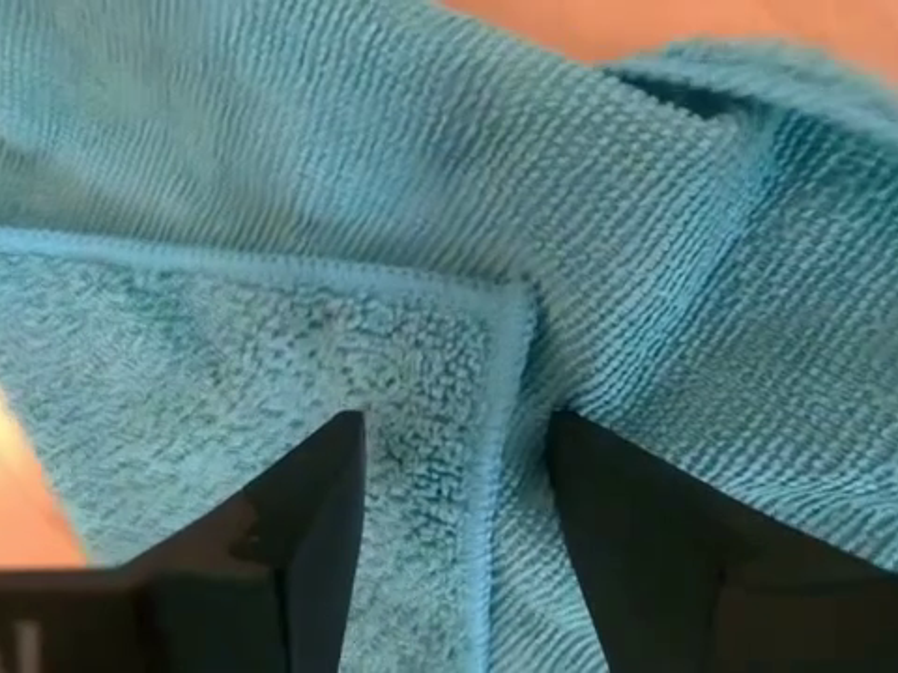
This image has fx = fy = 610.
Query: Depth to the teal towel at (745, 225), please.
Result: Approx. 93 millimeters.
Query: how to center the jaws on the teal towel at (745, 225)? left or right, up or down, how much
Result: Right: 41 millimeters, up: 39 millimeters.
